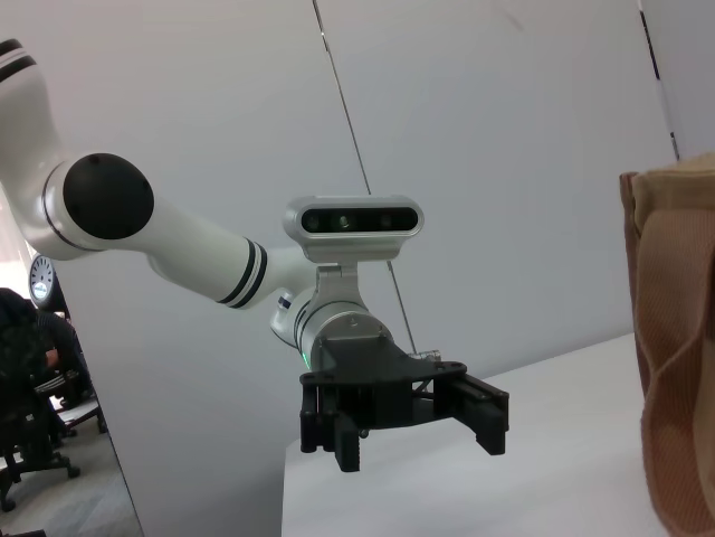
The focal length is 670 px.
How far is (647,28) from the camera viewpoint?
912 mm

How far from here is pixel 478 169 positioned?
90.0 cm

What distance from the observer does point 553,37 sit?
89.7 centimetres

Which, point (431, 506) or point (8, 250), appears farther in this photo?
point (8, 250)

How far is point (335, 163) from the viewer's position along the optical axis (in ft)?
2.91

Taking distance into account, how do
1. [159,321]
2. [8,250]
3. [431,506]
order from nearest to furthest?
[431,506]
[159,321]
[8,250]

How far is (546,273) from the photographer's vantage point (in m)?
0.91

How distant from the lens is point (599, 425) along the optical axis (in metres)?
0.65

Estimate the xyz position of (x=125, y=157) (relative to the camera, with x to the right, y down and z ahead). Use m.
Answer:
(-0.302, -0.143, 0.861)

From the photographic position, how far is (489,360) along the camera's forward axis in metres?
0.90

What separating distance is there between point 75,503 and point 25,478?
0.79m

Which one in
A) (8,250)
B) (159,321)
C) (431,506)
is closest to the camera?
(431,506)

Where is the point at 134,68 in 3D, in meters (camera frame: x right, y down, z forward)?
(-0.288, -0.252, 0.855)

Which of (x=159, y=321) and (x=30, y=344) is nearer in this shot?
(x=159, y=321)

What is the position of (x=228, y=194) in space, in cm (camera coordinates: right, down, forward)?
(-17.6, -9.8, 87.4)

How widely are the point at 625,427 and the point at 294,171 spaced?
49.9cm

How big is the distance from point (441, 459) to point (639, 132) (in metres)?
0.53

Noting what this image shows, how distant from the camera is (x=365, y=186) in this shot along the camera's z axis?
88.8cm

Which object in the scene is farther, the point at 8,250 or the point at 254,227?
the point at 8,250

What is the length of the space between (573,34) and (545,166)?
0.17 m

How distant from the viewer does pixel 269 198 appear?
880 mm

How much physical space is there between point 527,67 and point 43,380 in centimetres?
314.6

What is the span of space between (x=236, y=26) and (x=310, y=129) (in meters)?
0.16
